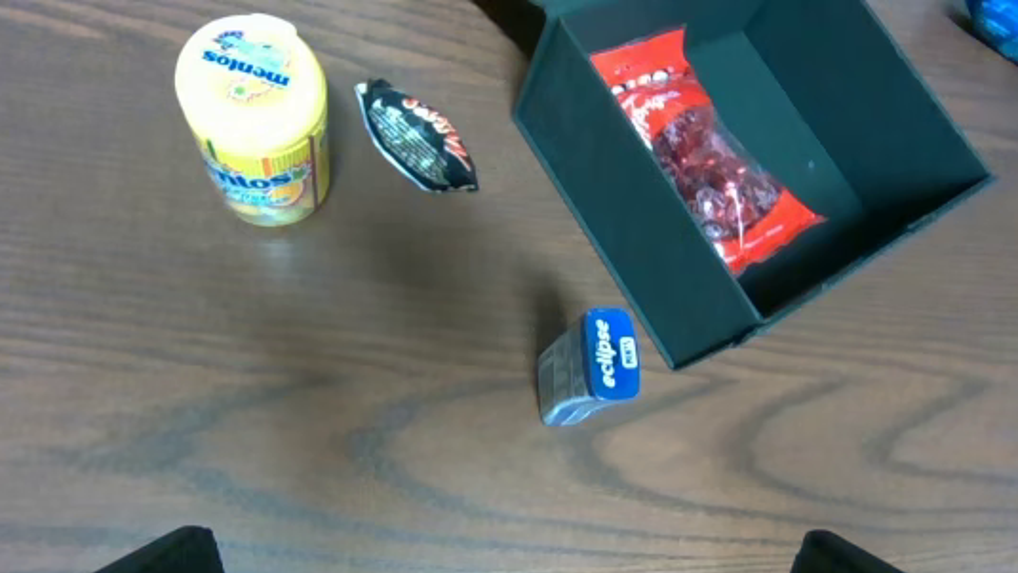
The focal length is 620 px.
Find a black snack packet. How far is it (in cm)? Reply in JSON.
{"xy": [413, 134], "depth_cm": 33.2}
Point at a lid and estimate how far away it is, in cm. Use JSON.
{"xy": [250, 75], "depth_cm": 23.6}
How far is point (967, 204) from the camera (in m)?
0.444
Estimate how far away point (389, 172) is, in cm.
34.0
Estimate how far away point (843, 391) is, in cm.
37.3
